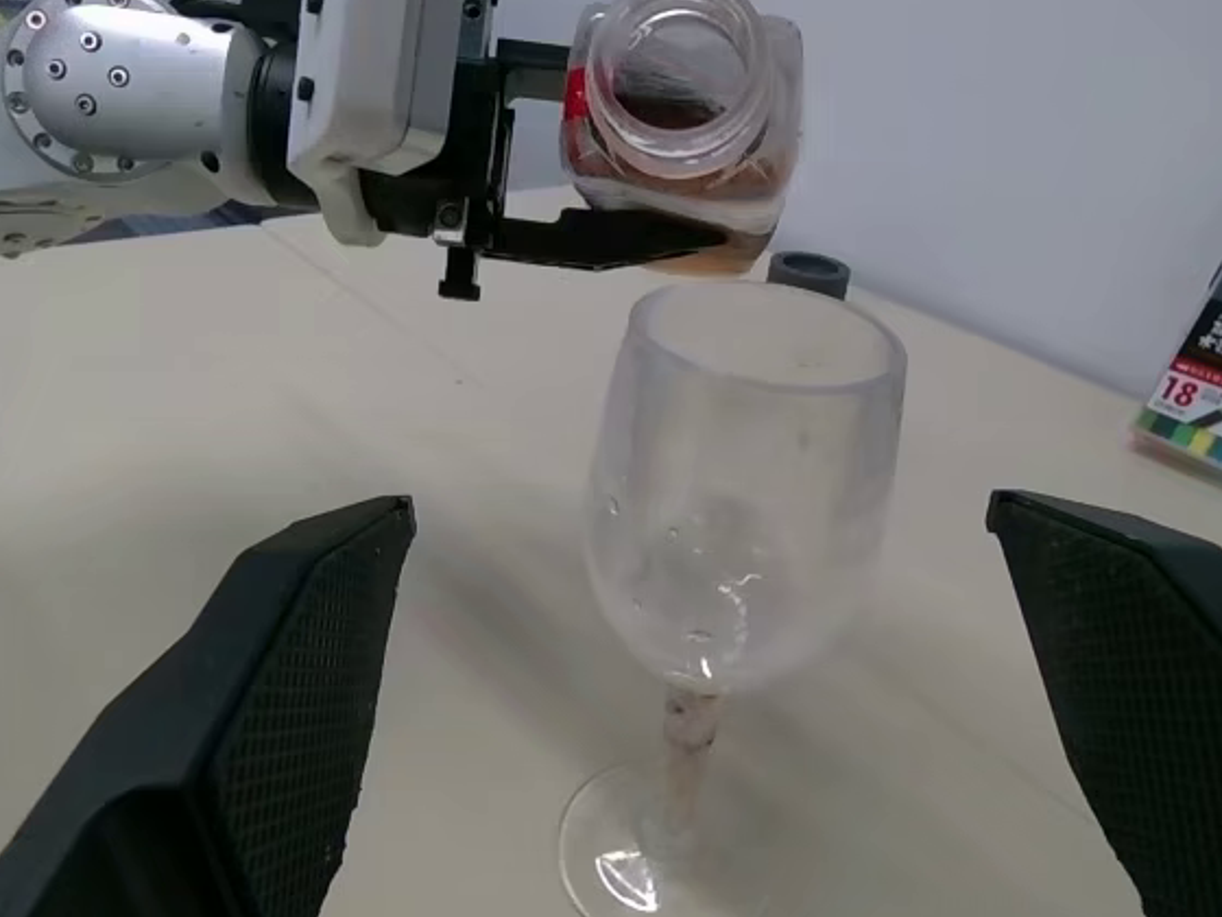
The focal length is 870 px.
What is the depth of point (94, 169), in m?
0.245
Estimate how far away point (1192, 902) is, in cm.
6.8
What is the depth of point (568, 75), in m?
0.218
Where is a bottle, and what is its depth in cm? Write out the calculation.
Position in the image: (684, 90)
Edges: (566, 105), (800, 136)
Span in the image = sqrt((800 - 566)^2 + (136 - 105)^2) = 236 px
True span: about 6.0 cm
Depth = focal length * true span / span in the image = 870 * 6.0 / 236 = 22.1 cm
